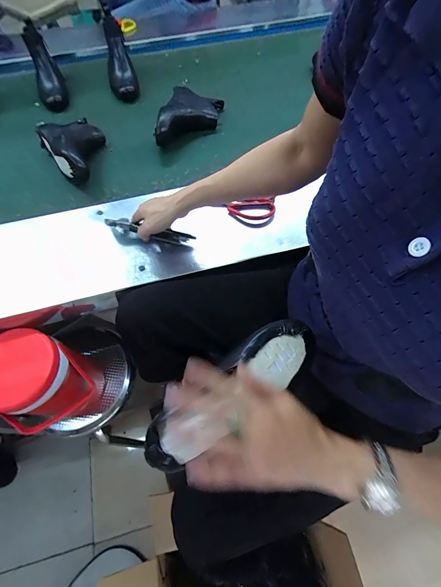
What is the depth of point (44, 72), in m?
0.802
